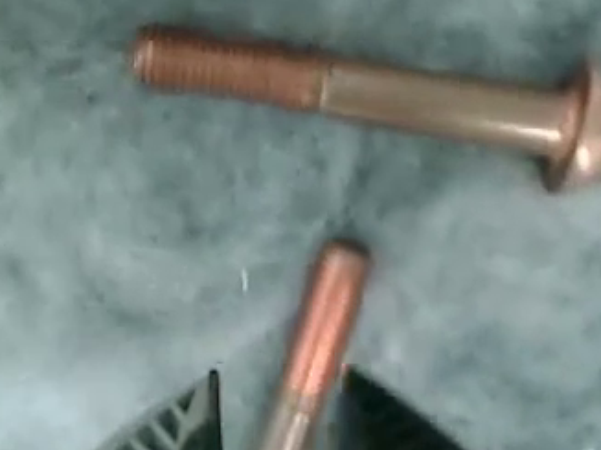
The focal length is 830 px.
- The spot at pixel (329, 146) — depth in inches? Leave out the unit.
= 5.3
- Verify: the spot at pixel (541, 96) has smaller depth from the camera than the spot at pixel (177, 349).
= yes
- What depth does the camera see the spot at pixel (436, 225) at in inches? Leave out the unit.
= 5.4
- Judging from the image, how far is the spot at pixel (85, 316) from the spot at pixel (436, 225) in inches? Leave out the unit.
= 2.5
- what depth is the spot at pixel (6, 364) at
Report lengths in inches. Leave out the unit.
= 5.8
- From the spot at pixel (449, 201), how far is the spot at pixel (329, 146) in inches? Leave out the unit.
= 0.8
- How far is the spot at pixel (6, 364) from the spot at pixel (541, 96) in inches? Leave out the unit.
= 4.0
